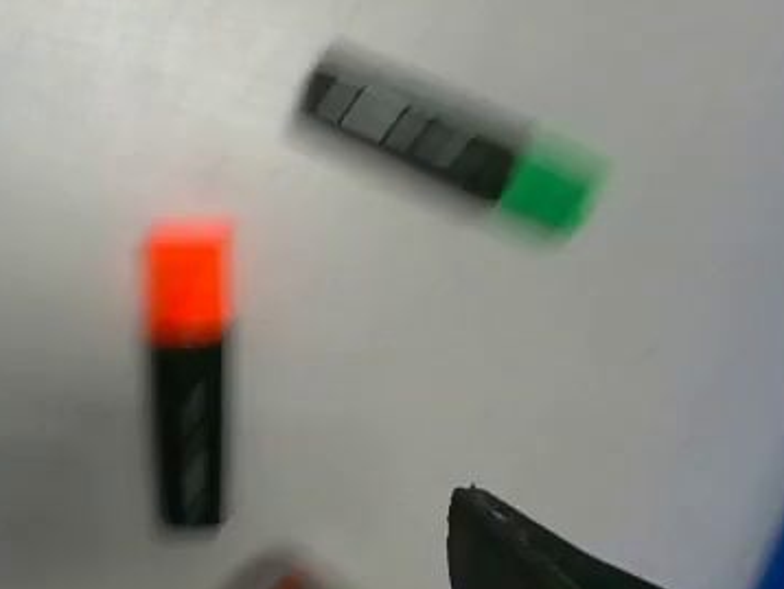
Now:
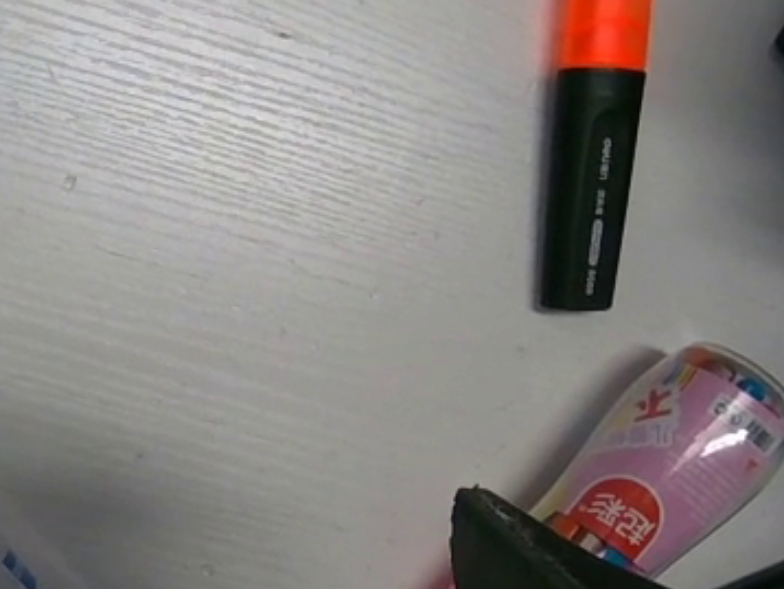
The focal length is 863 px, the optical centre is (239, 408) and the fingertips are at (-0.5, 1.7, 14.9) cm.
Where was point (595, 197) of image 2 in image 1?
[198, 432]
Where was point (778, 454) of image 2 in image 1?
out of view
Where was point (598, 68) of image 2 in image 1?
[185, 327]
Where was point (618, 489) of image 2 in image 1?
out of view
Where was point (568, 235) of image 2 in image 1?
[180, 464]
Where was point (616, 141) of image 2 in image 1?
[208, 383]
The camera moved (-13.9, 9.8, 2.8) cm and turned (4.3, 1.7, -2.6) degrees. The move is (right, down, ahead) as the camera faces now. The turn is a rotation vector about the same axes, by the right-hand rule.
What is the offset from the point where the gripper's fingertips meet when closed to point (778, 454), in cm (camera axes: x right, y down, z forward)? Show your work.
Same point in image 1: out of view, so can't triangulate
Estimated depth ≈ 25.9 cm
Right of the camera ≈ 16.4 cm
Down from the camera ≈ 1.4 cm
Offset = (right, down, depth) - fingertips = (16.4, 1.4, 25.9) - (-0.5, 1.7, 14.9) = (16.9, -0.3, 11.0) cm
If I closed now, would that point be between the fingertips? no
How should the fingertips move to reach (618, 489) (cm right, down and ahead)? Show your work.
Same point in image 1: out of view, so can't triangulate
Estimated depth ≈ 25.9 cm
Right of the camera = (x - centre x) × depth / focal length = (618 - 239) × 25.9 / 863 = 11.4 cm
Down from the camera = (y - centre y) × depth / focal length = (489 - 408) × 25.9 / 863 = 2.4 cm
Offset = (right, down, depth) - fingertips = (11.4, 2.4, 25.9) - (-0.5, 1.7, 14.9) = (11.9, 0.7, 11.0) cm
If I closed now, would that point be between the fingertips? no
